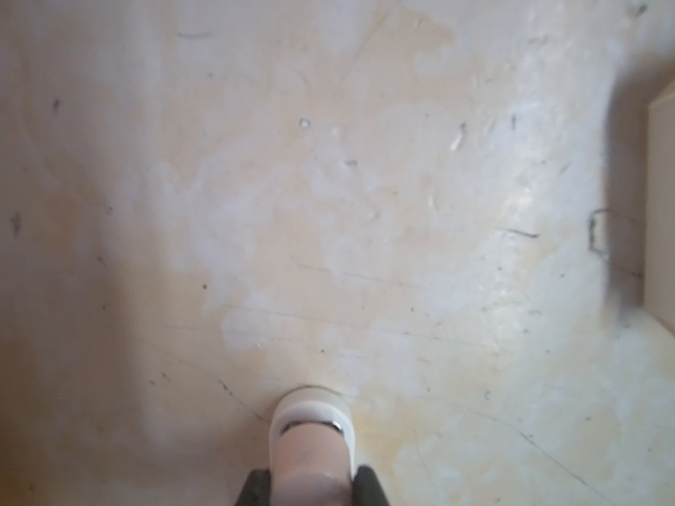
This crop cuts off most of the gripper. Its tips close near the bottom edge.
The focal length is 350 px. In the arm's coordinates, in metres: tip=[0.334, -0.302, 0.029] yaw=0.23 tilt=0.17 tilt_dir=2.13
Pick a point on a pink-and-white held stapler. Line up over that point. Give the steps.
Pink-and-white held stapler: at (310, 440)
Where the gripper would land: (308, 493)
Error right in the image ≈ 0.000 m
Error up in the image ≈ 0.014 m
Image right, in the arm's axes = (cos(yaw), sin(yaw)) = (cos(0.23), sin(0.23)) = (0.974, 0.228)
Image up, in the arm's axes = (-sin(yaw), cos(yaw)) = (-0.228, 0.974)
Move = error right * image right + error up * image up = 0.000 * (0.974, 0.228) + 0.014 * (-0.228, 0.974) = (-0.003, 0.014) m
New position = tip + move = (0.334, -0.302) + (-0.003, 0.014) = (0.331, -0.288) m
Length of the move = sqrt((-0.003)^2 + 0.014^2) = 0.014 m
Lined up to begin with (within 0.02 m)? 0.014 < 0.02, so yes
